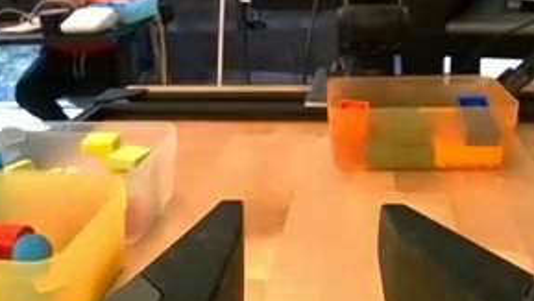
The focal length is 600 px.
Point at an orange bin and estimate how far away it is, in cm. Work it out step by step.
Position in the image: (433, 122)
Edge pixels: (329, 122), (516, 122)
Size in the image = 516 - 329 = 187 px
Real size ≈ 17.9 cm
Depth = focal length × real size / size in the image = 600 × 17.9 / 187 = 57.4 cm
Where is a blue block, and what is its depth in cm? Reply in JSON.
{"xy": [36, 242], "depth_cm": 44.0}
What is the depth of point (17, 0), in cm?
249.9
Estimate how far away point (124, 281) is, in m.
0.443
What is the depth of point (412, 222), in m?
0.095
